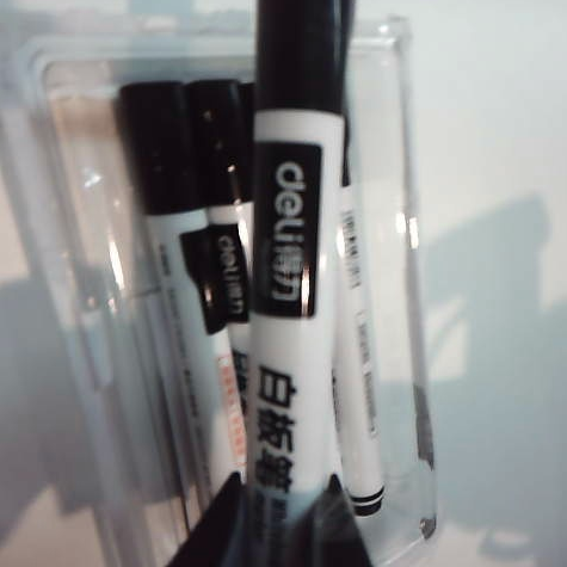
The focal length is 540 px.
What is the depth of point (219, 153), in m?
0.136
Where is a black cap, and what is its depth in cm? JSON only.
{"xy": [152, 110], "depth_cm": 12.5}
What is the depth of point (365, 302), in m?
0.174
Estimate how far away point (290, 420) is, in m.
0.088
